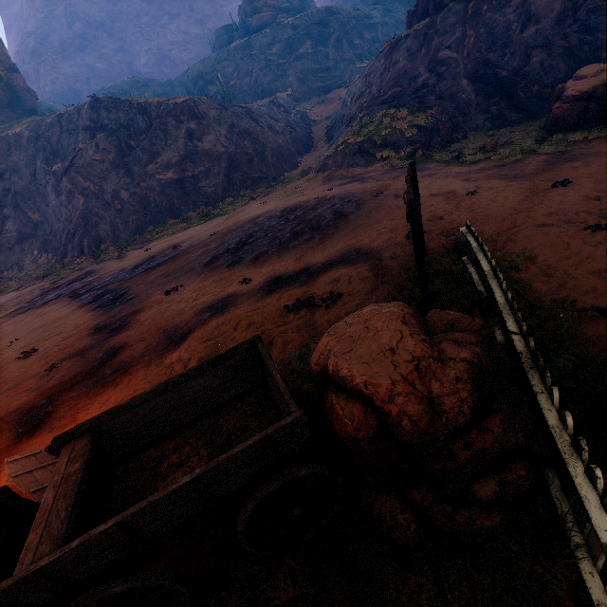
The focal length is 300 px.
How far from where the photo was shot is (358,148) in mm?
21688

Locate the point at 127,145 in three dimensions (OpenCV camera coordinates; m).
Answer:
(-17.28, -15.51, 29.81)

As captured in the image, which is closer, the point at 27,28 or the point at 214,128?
the point at 214,128

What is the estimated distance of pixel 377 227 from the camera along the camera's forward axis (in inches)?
431

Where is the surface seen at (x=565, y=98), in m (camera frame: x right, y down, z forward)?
(11.37, -8.91, 13.16)

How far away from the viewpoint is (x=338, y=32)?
50.9 metres

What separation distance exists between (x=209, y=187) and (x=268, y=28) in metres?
45.8

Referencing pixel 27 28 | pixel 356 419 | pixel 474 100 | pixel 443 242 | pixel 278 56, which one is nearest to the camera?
pixel 356 419

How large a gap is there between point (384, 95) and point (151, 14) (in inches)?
3269

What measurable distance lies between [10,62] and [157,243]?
1964 inches

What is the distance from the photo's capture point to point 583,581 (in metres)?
2.44

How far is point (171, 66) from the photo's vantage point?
70.7 m

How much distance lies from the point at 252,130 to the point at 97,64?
69.5m

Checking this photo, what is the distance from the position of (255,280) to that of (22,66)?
10523 centimetres

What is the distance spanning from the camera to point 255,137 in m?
31.1

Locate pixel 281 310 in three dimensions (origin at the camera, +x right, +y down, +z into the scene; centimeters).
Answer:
(-57, 18, 770)

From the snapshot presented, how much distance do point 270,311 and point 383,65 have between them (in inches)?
1162

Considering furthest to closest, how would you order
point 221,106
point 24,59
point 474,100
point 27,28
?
point 27,28
point 24,59
point 221,106
point 474,100

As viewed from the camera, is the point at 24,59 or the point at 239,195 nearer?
the point at 239,195

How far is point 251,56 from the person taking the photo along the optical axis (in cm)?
5322

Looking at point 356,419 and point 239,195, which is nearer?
point 356,419

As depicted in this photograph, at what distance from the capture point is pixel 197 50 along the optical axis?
233 feet

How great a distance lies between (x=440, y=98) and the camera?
68.7 feet
